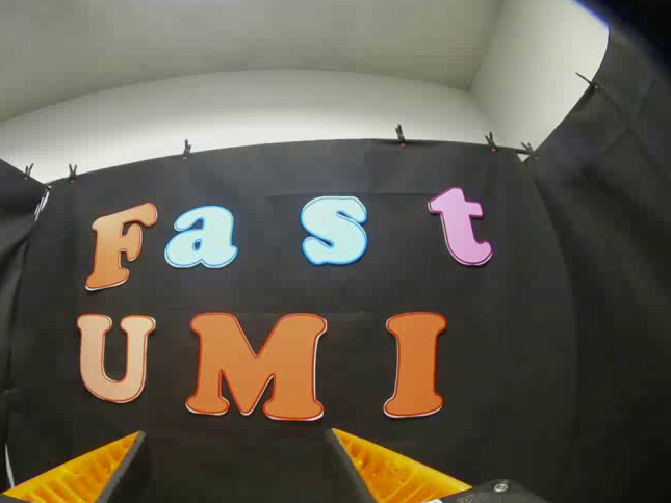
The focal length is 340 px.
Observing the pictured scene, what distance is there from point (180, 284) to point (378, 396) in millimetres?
633

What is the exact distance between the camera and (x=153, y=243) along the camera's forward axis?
3.070 feet

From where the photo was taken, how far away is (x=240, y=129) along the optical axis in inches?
67.62

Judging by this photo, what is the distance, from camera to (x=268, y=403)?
2.402 ft

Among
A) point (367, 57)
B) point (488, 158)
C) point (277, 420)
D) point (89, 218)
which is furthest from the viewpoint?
point (367, 57)

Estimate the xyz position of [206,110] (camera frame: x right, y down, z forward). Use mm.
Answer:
(-690, -988, 1769)

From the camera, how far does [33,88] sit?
4.784 ft

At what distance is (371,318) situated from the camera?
848mm

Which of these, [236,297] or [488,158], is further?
[488,158]

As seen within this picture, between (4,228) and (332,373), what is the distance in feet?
4.22

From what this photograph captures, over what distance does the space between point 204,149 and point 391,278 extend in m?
0.91

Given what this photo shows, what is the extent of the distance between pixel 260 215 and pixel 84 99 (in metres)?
2.12

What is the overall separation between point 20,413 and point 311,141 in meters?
1.47

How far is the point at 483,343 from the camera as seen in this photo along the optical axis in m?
0.83

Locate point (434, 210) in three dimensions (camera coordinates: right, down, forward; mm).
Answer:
(307, -147, 1012)

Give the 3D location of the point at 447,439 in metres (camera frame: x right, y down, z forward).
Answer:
(0.323, 0.512, 0.709)

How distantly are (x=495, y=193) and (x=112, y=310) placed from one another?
4.248 ft

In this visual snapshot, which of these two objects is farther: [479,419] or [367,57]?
[367,57]

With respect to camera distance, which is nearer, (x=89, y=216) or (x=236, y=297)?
(x=236, y=297)

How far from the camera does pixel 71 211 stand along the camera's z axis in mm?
1005

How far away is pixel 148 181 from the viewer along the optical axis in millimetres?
1067

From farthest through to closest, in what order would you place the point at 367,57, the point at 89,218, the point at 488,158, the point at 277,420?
the point at 367,57
the point at 488,158
the point at 89,218
the point at 277,420

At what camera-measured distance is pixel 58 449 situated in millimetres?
588
